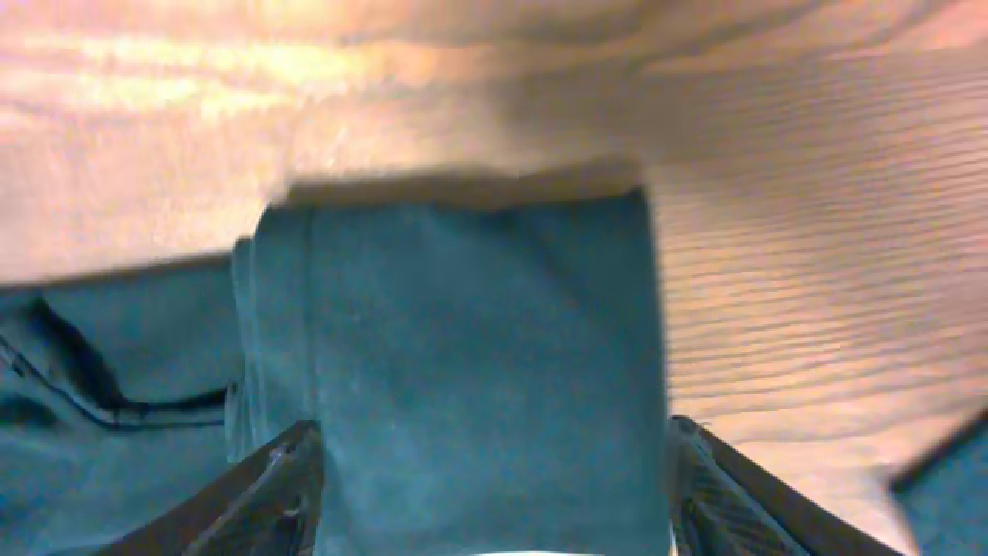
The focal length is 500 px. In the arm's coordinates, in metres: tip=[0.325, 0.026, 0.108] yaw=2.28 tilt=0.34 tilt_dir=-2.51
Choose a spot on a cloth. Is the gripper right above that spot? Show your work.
Cloth: pixel (443, 326)
Where the gripper would land: (483, 342)
Error right in the picture ≈ -0.015 m
Error up in the picture ≈ 0.006 m
Picture right, in the arm's axes = (cos(yaw), sin(yaw)) = (cos(2.28), sin(2.28)) = (-0.651, 0.759)
Picture up, in the arm's axes = (-sin(yaw), cos(yaw)) = (-0.759, -0.651)
Move = error right · picture right + error up · picture up = -0.015 · (-0.651, 0.759) + 0.006 · (-0.759, -0.651) = (0.005, -0.015) m
Target = tip + move = (0.325, 0.026) + (0.005, -0.015) = (0.330, 0.011) m
Length of the move = √(0.005² + (-0.015)²) = 0.016 m
Lined up (within 0.02 m)? 0.016 < 0.02, so yes
